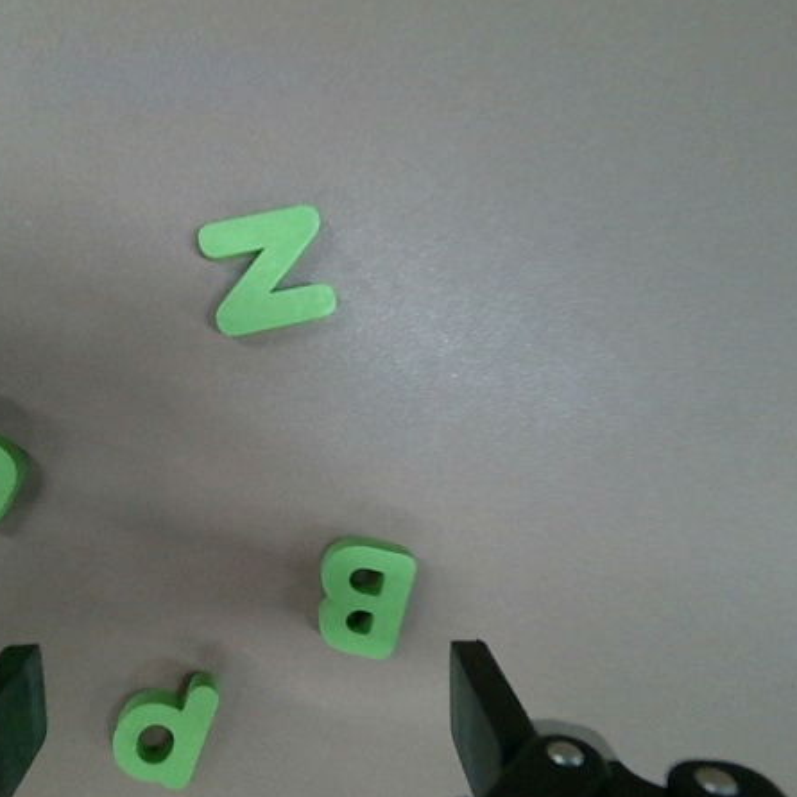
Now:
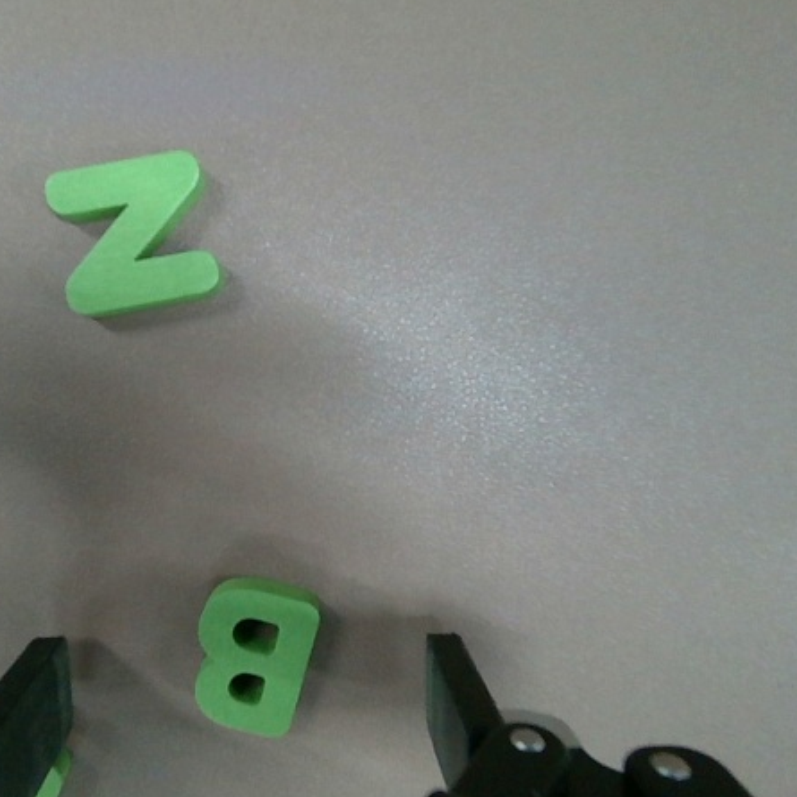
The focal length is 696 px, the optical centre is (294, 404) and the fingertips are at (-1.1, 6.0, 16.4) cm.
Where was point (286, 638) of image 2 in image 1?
[390, 582]
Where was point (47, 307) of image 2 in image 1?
[197, 328]
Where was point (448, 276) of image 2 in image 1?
[510, 296]
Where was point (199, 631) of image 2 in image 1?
[323, 579]
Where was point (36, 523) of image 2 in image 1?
[190, 498]
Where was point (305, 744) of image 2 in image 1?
[404, 665]
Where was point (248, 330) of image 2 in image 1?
[354, 342]
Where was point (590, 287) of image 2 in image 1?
[620, 302]
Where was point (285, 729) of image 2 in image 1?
[390, 652]
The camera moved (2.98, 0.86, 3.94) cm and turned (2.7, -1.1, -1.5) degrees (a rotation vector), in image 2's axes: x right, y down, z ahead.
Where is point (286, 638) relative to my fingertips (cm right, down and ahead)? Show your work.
Same point in image 1: (390, 582)
Lens distortion: small
With the camera's turn undone = (390, 582) rotated by (-2.7, 1.1, 1.5) degrees = (400, 621)
Disparity in x = 400 - 286 = 114 px
Pixels from centre = 400 - 294 = 106 px
Depth = (focal length * move right - pixels from centre * move ahead) / disparity = (696 * 2.98 - 106 * 3.94) / 114 = (2074.08 - 417.64) / 114 = 1656.44 / 114 = 14.5 cm
Right of the camera = (x - centre x) * depth / focal length = (286 - 294) * 14.5 / 696 = -0.2 cm
Down from the camera = (y - centre y) * depth / focal length = (638 - 404) * 14.5 / 696 = 4.9 cm
From the fingertips = (right, down, depth) - fingertips = (-0.2, 4.9, 14.5) - (-1.1, 6.0, 16.4) = (0.9, -1.1, -1.9) cm
If I closed now, would that point be between the fingertips? maybe
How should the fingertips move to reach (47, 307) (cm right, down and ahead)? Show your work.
Same point in image 1: (197, 328)
Lens distortion: small
With the camera's turn undone = (197, 328) rotated by (-2.7, 1.1, 1.5) degrees = (213, 359)
Disparity in x = 213 - 47 = 166 px
Pixels from centre = 213 - 294 = -81 px
Depth = (focal length * move right - pixels from centre * move ahead) / disparity = (696 * 2.98 - (-81) * 3.94) / 166 = (2074.08 - (-319.14)) / 166 = 2393.22 / 166 = 14.4 cm
Right of the camera = (x - centre x) * depth / focal length = (47 - 294) * 14.4 / 696 = -5.1 cm
Down from the camera = (y - centre y) * depth / focal length = (307 - 404) * 14.4 / 696 = -2.0 cm
From the fingertips = (right, down, depth) - fingertips = (-5.1, -2.0, 14.4) - (-1.1, 6.0, 16.4) = (-4.0, -8.0, -2.0) cm
If I closed now, would that point be between the fingertips? no
